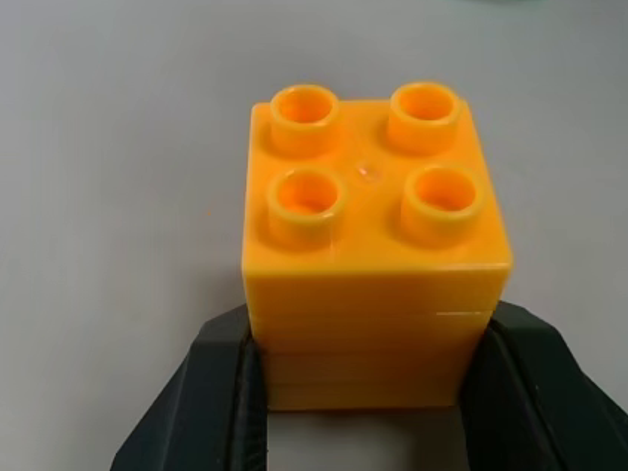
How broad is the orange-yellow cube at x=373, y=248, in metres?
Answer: 0.033
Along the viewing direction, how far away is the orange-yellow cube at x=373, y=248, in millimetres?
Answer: 71
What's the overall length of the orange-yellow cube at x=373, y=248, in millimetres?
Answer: 48
